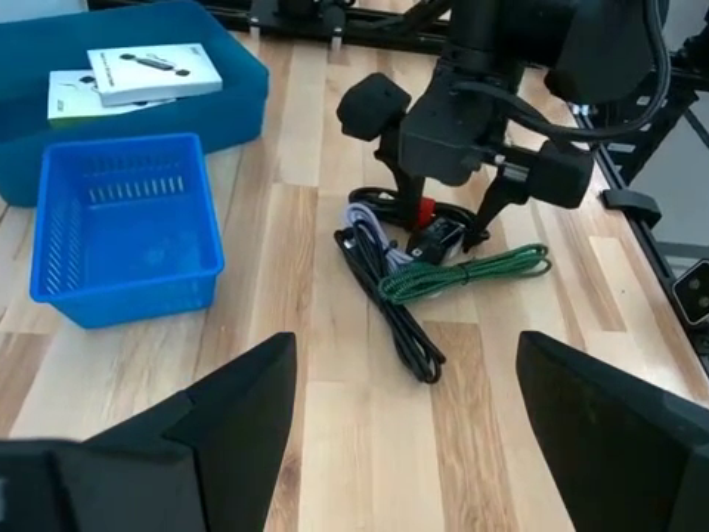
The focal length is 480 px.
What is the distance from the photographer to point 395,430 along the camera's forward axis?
1.041 feet

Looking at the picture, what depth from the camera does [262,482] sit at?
3.29 inches

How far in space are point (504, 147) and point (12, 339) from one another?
36.2 centimetres

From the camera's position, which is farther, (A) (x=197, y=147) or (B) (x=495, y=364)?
(A) (x=197, y=147)

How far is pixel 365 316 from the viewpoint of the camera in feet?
1.229

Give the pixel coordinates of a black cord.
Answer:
(395, 316)

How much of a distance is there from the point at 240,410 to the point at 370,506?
24.8cm

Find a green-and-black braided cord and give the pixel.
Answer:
(468, 269)

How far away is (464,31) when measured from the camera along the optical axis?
0.303 metres

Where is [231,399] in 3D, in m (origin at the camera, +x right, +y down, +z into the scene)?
(-0.019, 0.020, 0.072)

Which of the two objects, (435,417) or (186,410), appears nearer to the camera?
(186,410)

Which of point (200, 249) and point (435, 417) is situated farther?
point (200, 249)

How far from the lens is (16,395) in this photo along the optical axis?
304mm

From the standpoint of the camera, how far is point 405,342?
340 millimetres

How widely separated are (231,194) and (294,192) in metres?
0.058

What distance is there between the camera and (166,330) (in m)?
0.347

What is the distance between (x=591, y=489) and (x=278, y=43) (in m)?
0.670

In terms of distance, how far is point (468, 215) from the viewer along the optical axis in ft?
1.407

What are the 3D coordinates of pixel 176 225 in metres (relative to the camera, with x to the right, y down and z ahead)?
(-0.150, -0.034, 0.409)
